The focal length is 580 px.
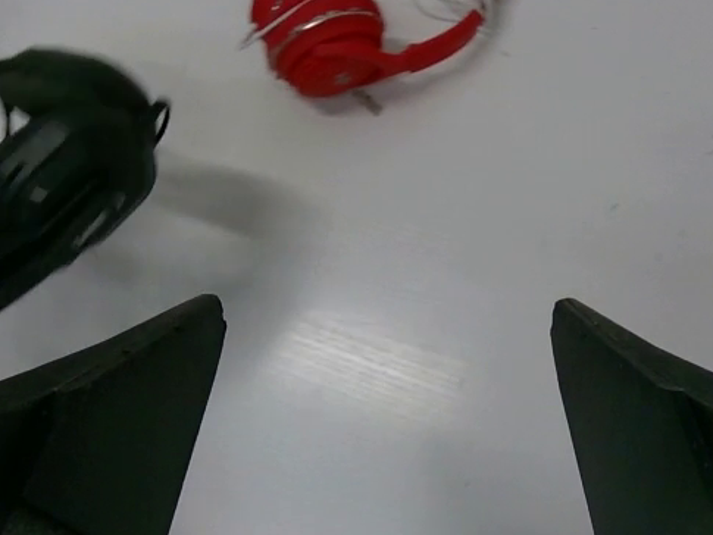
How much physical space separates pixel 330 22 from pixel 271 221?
15.1 cm

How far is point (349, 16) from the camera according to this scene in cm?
39.9

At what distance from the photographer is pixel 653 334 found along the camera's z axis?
357mm

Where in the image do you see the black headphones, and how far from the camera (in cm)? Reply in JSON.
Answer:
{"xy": [55, 175], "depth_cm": 29.9}

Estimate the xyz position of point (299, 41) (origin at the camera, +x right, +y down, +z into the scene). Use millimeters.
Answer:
(-40, -159, 403)

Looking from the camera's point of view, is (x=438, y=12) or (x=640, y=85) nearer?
(x=640, y=85)

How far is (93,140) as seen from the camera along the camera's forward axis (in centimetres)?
30.3

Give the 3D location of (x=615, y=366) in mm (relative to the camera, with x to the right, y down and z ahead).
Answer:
(47, 18, 101)

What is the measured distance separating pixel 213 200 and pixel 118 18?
0.228 meters

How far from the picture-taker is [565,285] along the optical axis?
1.243 feet

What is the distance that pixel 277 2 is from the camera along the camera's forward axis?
41.4 cm

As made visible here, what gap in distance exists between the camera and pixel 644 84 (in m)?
0.405

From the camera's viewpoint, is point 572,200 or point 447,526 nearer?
point 447,526

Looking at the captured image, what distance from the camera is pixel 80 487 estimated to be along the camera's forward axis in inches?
3.62

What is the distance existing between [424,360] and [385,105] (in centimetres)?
20.3

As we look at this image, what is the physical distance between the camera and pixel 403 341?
39.6cm

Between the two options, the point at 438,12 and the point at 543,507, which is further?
the point at 438,12

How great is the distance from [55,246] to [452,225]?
0.807ft
